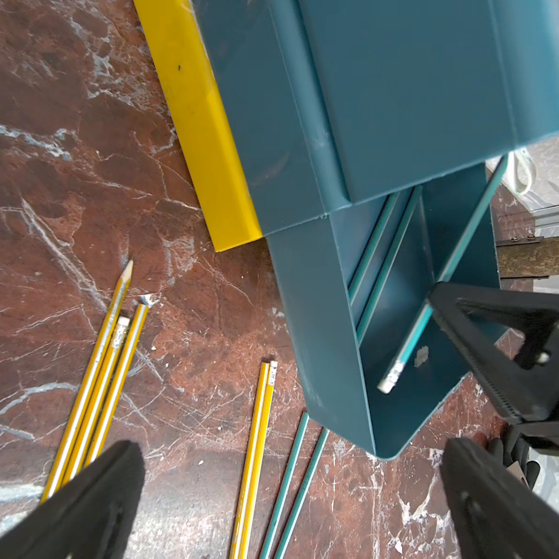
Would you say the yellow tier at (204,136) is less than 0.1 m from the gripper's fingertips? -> no
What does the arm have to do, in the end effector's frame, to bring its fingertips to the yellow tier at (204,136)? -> left by 0.057 m, up by 0.073 m, forward by 0.161 m
